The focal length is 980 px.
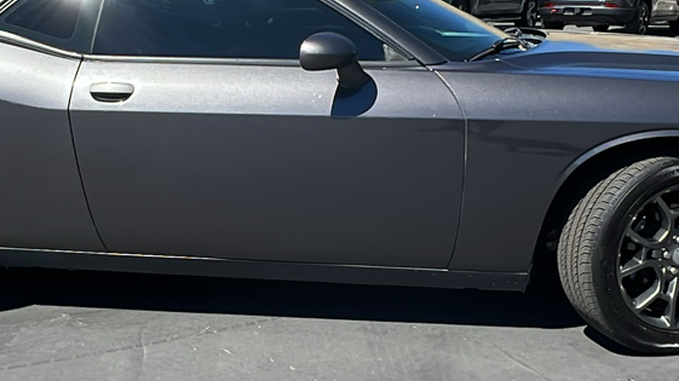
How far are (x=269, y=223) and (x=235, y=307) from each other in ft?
2.20

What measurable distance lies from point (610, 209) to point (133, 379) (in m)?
1.80

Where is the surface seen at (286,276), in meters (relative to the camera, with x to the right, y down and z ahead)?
(-0.21, 0.33, 3.78)

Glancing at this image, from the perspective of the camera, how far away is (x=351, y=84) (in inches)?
140

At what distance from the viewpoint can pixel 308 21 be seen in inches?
148

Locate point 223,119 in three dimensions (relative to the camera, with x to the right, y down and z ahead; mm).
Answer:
(-429, -264, 3595)

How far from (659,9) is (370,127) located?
15.8 m

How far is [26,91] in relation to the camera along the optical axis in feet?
12.2

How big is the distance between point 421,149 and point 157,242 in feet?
3.58

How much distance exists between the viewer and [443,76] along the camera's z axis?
3.60 m

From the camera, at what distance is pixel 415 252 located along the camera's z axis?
144 inches

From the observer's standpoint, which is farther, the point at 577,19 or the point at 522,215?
the point at 577,19

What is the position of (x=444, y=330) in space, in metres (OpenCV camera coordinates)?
(0.41, 0.56, 3.93)

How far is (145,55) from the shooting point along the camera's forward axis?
12.3 feet

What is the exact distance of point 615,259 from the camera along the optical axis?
3.59 metres

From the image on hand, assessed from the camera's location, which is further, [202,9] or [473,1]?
[473,1]

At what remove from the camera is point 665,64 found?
12.6 ft

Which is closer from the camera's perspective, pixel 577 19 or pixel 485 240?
pixel 485 240

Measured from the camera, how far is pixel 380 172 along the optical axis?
3.56m

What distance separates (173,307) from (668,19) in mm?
16472

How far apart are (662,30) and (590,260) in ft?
57.3
